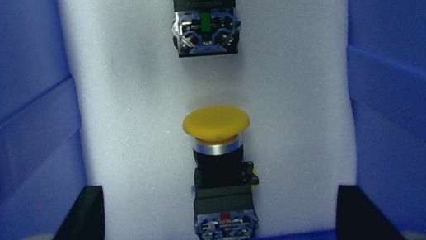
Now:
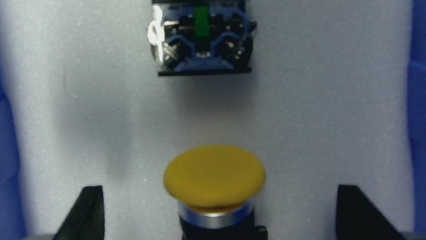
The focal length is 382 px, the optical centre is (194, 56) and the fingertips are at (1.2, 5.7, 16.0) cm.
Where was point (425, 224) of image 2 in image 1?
[365, 159]
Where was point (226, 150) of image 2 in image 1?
[223, 107]
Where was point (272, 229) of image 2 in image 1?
[257, 164]
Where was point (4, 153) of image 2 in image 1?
[71, 116]
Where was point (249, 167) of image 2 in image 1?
[239, 116]
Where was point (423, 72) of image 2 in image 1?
[356, 53]
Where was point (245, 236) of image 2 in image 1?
[238, 165]
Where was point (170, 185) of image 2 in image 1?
[187, 127]
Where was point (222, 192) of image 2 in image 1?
[221, 130]
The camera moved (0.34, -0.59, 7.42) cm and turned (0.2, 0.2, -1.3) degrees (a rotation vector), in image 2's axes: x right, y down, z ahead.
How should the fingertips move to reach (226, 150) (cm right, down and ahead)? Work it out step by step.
Same point in image 1: (223, 107)
Lens distortion: small
Corrected for the turn = (223, 107) rotated by (-0.2, -0.2, 1.3) degrees = (220, 109)
Parallax in y = 109 - 150 = -41 px
Pixels from centre = 109 - 56 = 53 px
Depth = (focal length × move down - pixels from centre × move ahead) / parallax = (382 × (-0.59) - 53 × 7.42) / (-41) = (-225.38 - 393.26) / (-41) = -618.64 / (-41) = 15.1 cm
Right of the camera = (x - centre x) × depth / focal length = (226 - 194) × 15.1 / 382 = 1.3 cm
Down from the camera = (y - centre y) × depth / focal length = (150 - 56) × 15.1 / 382 = 3.7 cm
Offset = (right, down, depth) - fingertips = (1.3, 3.7, 15.1) - (1.2, 5.7, 16.0) = (0.1, -2.0, -0.9) cm
Would closing now pinch that exact spot? no
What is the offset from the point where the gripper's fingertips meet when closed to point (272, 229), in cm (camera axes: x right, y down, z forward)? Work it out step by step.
Same point in image 1: (257, 164)
Lens distortion: small
Corrected for the turn = (257, 164) rotated by (-0.2, -0.2, 1.3) degrees = (253, 167)
Parallax in y = 167 - 229 = -62 px
Pixels from centre = 167 - 56 = 111 px
Depth = (focal length × move down - pixels from centre × move ahead) / parallax = (382 × (-0.59) - 111 × 7.42) / (-62) = (-225.38 - 823.62) / (-62) = -1049 / (-62) = 16.9 cm
Right of the camera = (x - centre x) × depth / focal length = (272 - 194) × 16.9 / 382 = 3.5 cm
Down from the camera = (y - centre y) × depth / focal length = (229 - 56) × 16.9 / 382 = 7.7 cm
Offset = (right, down, depth) - fingertips = (3.5, 7.7, 16.9) - (1.2, 5.7, 16.0) = (2.3, 2.0, 0.9) cm
Would closing now pinch that exact spot? no
